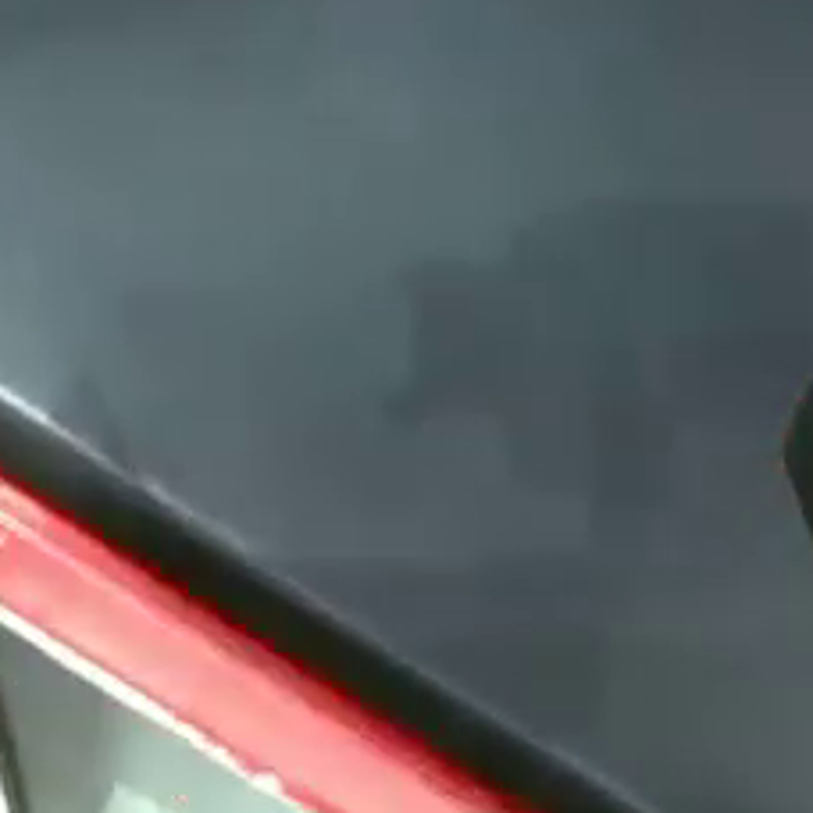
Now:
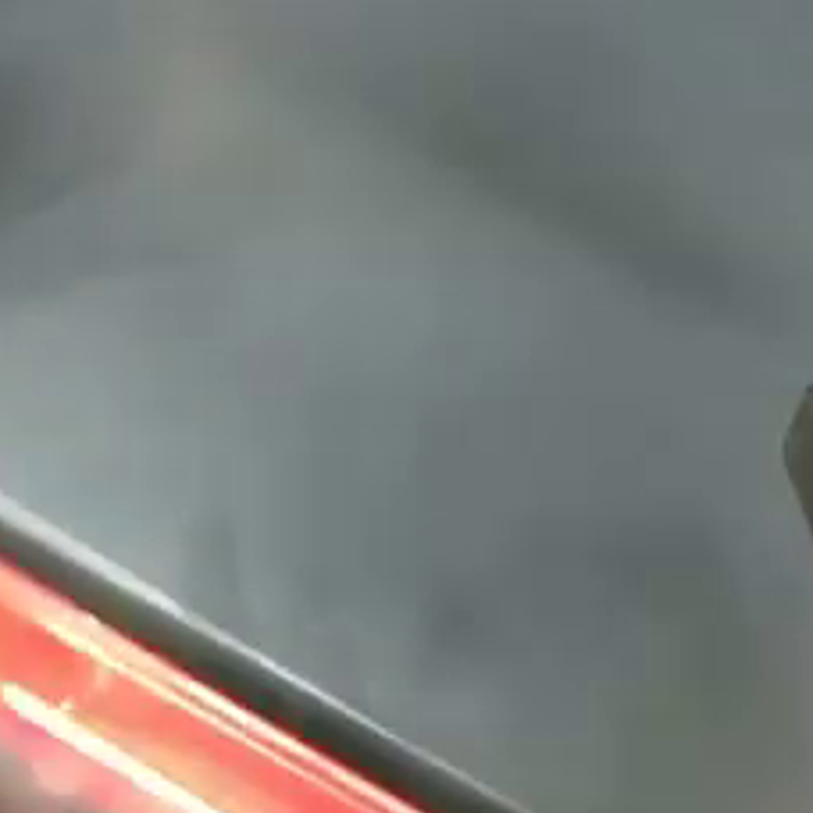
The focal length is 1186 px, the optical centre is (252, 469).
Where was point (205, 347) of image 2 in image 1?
[156, 39]
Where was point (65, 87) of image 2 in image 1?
out of view
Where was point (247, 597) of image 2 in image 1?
[191, 436]
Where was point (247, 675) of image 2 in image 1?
[183, 552]
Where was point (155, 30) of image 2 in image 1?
out of view
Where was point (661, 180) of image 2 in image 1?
out of view
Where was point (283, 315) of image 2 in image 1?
out of view
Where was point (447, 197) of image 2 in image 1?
out of view
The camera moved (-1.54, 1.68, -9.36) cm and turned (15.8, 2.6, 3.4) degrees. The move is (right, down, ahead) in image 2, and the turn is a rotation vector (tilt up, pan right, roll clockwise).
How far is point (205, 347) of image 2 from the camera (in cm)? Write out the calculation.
Match in image 1: (156, 39)
Lens distortion: small
With the camera's turn undone = (156, 39) rotated by (-15.8, -2.6, -3.4) degrees = (94, 390)
Parallax in x = 94 − 205 = -111 px
Pixels from centre = 94 − 252 = -158 px
Depth = (focal length × move right − pixels from centre × move ahead) ÷ parallax = (1186 × (-1.54) − (-158) × (-9.36)) ÷ (-111) = (-1826.44 − 1478.88) ÷ (-111) = -3305.32 ÷ (-111) = 29.8 cm
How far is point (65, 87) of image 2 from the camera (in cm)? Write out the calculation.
Match in image 1: out of view, so can't triangulate
Estimated depth ≈ 32.5 cm
